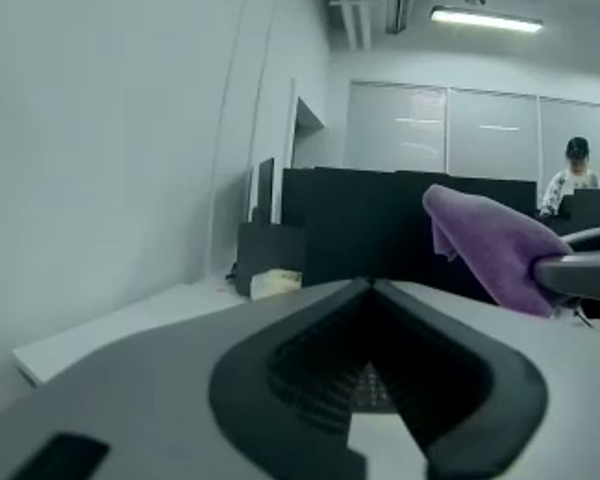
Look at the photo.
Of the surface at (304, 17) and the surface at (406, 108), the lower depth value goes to the surface at (304, 17).
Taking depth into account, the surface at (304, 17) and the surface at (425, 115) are 177 cm apart.
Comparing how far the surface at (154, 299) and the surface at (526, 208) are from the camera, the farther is the surface at (154, 299).
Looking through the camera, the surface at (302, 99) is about 209 cm away.
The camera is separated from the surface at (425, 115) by 271 cm.
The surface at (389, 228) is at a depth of 64 cm.
